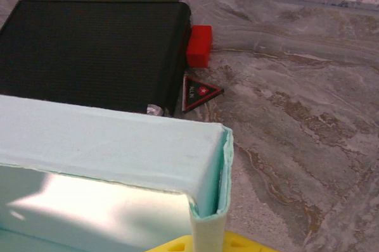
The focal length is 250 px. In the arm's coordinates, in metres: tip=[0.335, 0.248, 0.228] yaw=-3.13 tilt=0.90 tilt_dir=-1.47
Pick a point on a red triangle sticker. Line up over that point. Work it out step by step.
Red triangle sticker: at (199, 91)
Spot straight below the gripper: (206, 245)
Offset right in the image ≈ -0.027 m
Offset up in the image ≈ 0.231 m
Image right, in the arm's axes = (cos(yaw), sin(yaw)) = (cos(-3.13), sin(-3.13)) = (-1.000, -0.012)
Image up, in the arm's axes = (-sin(yaw), cos(yaw)) = (0.012, -1.000)
Move = offset right · image right + offset up · image up = -0.027 · (-1.000, -0.012) + 0.231 · (0.012, -1.000) = (0.030, -0.231) m
Target = tip + move = (0.335, 0.248) + (0.030, -0.231) = (0.365, 0.017) m
Length of the move = √(0.030² + (-0.231)²) = 0.233 m
Lined up to begin with (within 0.02 m)? 0.233 ≥ 0.02, so no
